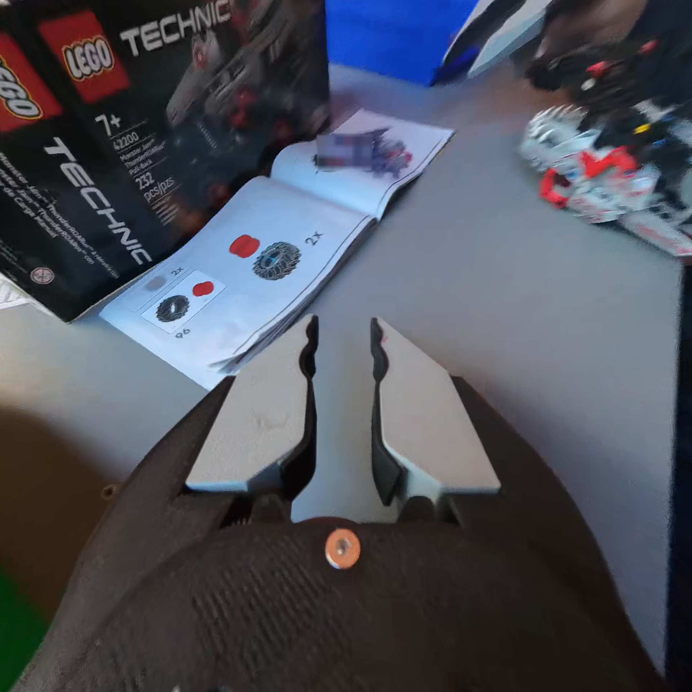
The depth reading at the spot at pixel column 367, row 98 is 39.6 cm.
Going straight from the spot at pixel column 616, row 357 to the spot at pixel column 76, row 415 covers 34.5 cm.
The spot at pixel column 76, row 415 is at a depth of 17.6 cm.
